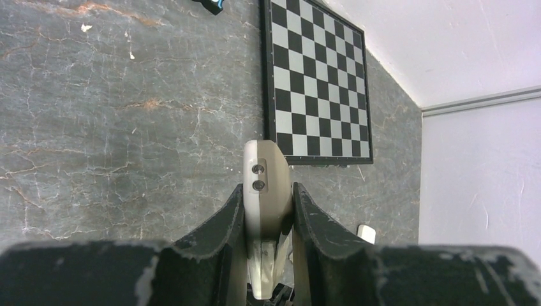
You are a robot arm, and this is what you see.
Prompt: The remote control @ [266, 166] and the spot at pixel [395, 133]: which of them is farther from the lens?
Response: spot at pixel [395, 133]

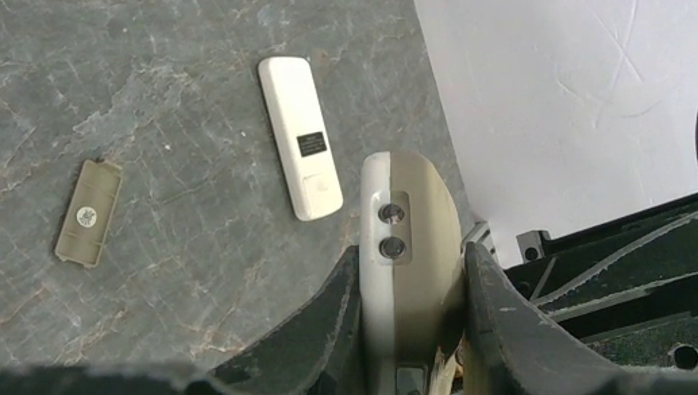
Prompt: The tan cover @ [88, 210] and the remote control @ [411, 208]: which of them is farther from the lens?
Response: tan cover

